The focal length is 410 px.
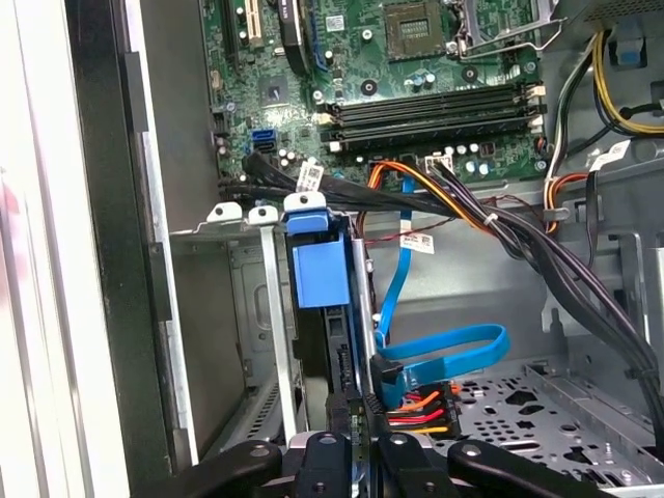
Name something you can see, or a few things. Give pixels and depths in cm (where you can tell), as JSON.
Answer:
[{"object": "disk", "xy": [334, 342], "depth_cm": 17.8}, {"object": "blue data cable", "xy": [472, 359]}]

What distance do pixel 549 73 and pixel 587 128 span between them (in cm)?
5.1

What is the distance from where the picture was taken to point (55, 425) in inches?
13.82

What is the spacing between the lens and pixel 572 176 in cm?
27.7

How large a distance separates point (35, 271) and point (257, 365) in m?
0.208

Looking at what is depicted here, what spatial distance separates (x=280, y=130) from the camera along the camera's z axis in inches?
12.35

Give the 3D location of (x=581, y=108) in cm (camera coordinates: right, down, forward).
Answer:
(19.0, -11.1, 30.7)

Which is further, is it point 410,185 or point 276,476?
point 410,185

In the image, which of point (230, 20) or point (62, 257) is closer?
point (230, 20)

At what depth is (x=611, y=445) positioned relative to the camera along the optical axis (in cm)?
20.6

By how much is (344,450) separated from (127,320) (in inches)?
4.13

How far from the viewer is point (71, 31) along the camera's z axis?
158 mm

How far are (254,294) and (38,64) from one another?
0.267 m

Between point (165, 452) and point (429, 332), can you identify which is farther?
point (429, 332)

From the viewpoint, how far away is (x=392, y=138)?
0.286 m

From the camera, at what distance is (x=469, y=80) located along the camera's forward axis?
30.4 centimetres

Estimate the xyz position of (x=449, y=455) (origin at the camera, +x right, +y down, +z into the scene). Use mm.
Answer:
(29, 50, 101)

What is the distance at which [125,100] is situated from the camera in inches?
6.30
